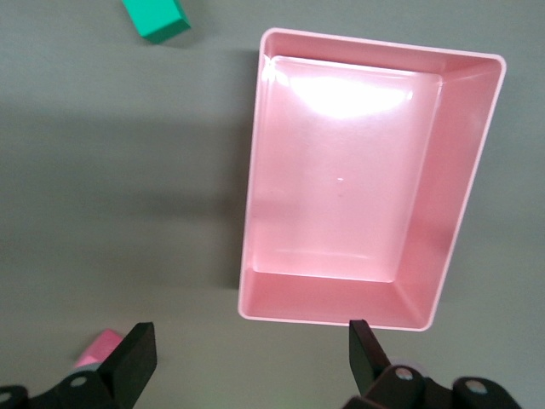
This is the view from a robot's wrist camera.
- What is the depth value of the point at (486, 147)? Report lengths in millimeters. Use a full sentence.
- The distance between the lens and the point at (486, 147) is 438 millimeters.
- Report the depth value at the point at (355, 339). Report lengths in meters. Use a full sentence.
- Relative to the camera, the point at (355, 339) sits at a depth of 0.135 meters.
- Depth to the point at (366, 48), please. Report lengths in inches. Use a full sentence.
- The camera sees the point at (366, 48) at a depth of 12.9 inches.
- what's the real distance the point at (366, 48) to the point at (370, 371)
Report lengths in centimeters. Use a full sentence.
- Measured point to point, the point at (366, 48) and the point at (370, 371) are 30.9 centimeters apart.
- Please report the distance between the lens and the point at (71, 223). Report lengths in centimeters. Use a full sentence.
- From the lens, the point at (71, 223) is about 46.2 centimeters away.
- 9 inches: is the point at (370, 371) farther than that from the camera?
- no
